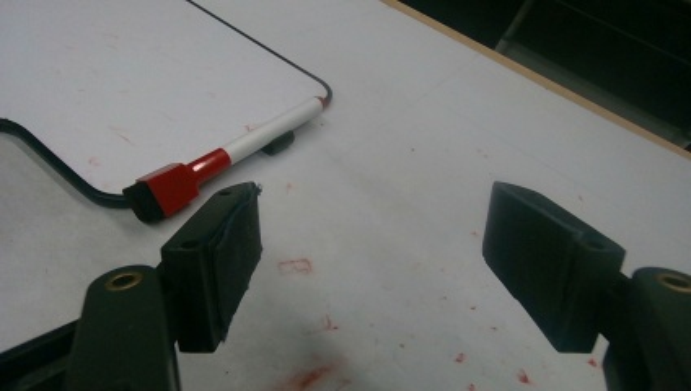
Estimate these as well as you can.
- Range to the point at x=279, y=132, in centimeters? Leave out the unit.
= 19.3
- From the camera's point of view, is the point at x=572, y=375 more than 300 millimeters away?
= No
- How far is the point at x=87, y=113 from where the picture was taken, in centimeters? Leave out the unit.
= 17.1
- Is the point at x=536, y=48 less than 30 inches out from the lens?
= No
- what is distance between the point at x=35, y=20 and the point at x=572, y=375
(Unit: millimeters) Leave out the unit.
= 341
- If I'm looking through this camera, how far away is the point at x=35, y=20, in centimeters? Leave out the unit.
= 21.2
